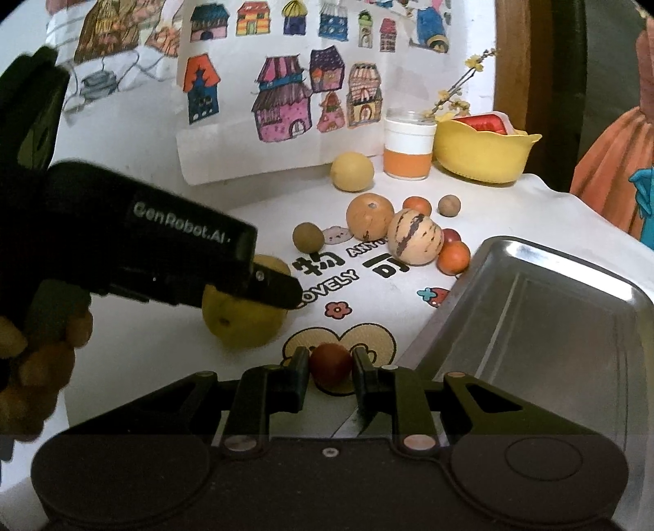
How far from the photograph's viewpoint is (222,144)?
1.043ft

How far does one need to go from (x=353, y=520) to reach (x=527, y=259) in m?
0.31

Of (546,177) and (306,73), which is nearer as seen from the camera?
(306,73)

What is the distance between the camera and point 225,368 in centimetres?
17.7

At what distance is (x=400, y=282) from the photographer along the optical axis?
9.75 inches

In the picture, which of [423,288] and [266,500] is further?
[423,288]

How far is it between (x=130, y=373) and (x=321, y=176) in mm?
360

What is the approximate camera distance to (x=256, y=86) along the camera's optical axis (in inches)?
11.91

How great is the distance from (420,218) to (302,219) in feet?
0.49

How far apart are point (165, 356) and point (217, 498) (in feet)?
0.56

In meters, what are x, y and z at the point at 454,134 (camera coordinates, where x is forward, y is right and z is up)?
(0.416, 0.196, 0.231)

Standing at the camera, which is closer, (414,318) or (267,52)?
(414,318)

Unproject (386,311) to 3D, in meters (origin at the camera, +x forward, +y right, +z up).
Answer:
(0.219, 0.041, -0.022)

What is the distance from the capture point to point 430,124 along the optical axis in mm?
408

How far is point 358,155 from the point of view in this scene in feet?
1.28

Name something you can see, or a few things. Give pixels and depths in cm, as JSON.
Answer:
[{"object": "lemon", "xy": [352, 171], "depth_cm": 38.6}, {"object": "striped melon", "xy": [415, 237], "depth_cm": 23.8}, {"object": "cup", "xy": [408, 150], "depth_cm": 43.0}]

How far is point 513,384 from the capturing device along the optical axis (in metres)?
0.16

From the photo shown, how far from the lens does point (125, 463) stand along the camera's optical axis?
1.61 inches
